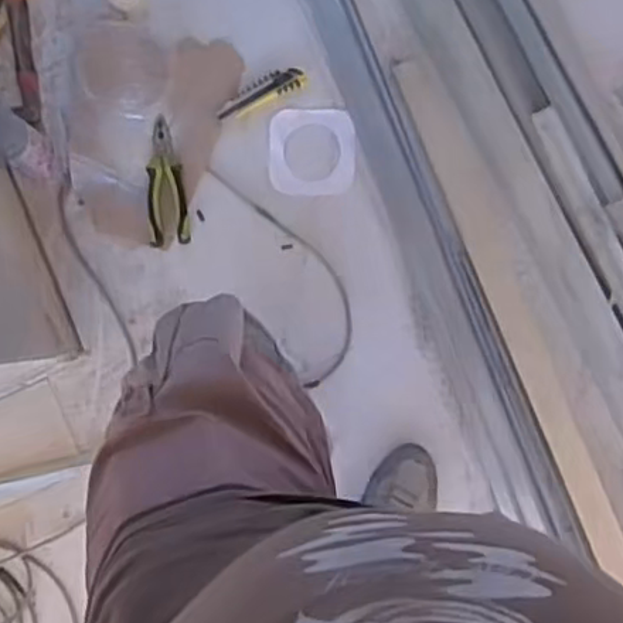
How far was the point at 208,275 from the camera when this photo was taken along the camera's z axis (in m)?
1.368

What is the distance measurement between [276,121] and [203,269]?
0.256 metres

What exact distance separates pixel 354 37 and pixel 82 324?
614 millimetres

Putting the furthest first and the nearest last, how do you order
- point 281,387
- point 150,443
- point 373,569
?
point 281,387 → point 150,443 → point 373,569

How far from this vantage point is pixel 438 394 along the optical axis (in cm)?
137.1

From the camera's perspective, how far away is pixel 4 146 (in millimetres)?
1315

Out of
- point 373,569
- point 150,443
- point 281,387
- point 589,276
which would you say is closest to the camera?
point 373,569

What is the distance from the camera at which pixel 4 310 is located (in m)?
1.106

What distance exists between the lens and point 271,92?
136.9 centimetres

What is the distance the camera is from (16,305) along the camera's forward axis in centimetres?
116.3

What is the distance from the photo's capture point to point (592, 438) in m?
1.353

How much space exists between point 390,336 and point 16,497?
25.36 inches

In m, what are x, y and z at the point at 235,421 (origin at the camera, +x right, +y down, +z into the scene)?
(-0.058, 0.084, 0.671)

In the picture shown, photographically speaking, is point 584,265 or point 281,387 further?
point 584,265

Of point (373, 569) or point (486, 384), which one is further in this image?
point (486, 384)

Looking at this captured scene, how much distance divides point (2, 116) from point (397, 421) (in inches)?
30.58

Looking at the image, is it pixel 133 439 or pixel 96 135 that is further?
pixel 96 135

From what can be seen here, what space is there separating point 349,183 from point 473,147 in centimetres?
19.1

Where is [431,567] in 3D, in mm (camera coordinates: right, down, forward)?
(46, 99, 343)

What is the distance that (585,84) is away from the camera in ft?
4.432

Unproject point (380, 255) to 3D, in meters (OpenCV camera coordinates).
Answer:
(0.104, -0.085, 1.364)

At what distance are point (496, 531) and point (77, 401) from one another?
3.498 feet

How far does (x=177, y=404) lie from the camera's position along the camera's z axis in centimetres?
66.2
